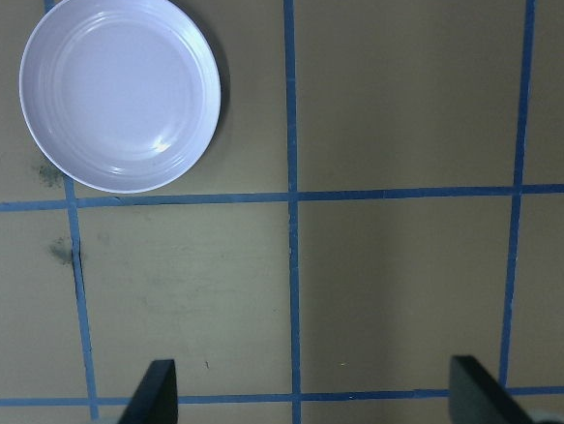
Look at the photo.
Q1. depth of the surface at <440, 52>
A: 973 millimeters
B: 450 millimeters
C: 96 millimeters
D: 208 millimeters
A1. B

Q2. The surface at <486, 16> is how far from the camera?
A: 95 millimeters
B: 443 millimeters
C: 205 millimeters
A2. B

Q3. Let me check the distance from the surface at <25, 316> to the surface at <522, 120>.
A: 126 millimeters
B: 583 millimeters
C: 350 millimeters
D: 210 millimeters
A3. B

